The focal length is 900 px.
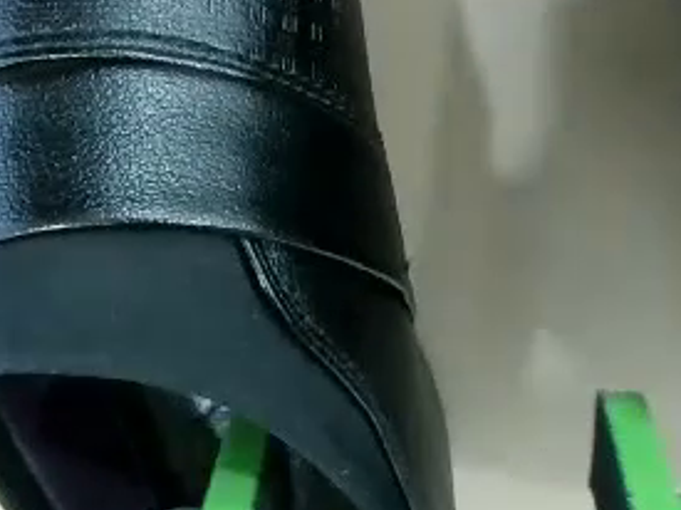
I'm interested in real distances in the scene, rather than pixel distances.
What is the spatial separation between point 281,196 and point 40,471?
60 mm

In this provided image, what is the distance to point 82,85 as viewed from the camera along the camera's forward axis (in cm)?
11.1

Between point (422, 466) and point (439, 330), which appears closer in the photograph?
point (422, 466)

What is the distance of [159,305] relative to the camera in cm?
10.5

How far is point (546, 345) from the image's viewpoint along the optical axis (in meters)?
0.209

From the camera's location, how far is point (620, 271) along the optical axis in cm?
19.8

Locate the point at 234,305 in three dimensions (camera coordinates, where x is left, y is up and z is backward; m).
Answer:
(0.013, -0.006, -0.108)

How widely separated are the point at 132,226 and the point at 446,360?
12.2cm

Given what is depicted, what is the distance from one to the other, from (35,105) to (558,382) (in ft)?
0.479

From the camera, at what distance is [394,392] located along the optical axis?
0.120m

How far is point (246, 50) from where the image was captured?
0.380ft

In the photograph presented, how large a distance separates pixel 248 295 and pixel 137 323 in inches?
0.55

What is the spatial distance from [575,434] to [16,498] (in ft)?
0.462

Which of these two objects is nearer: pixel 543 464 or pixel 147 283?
pixel 147 283

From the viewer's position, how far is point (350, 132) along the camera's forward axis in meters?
0.124

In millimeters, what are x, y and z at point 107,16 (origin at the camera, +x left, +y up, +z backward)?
(31, 31, -113)

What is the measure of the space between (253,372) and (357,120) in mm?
41

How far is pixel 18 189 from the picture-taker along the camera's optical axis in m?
0.110

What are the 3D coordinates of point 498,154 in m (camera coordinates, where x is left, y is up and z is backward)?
(-0.034, 0.021, -0.190)

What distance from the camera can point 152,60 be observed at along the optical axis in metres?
0.112

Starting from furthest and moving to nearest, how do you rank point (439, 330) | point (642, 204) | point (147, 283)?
point (439, 330) > point (642, 204) > point (147, 283)

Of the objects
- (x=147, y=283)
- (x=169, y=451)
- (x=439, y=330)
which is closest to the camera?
(x=147, y=283)

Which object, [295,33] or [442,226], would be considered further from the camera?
[442,226]
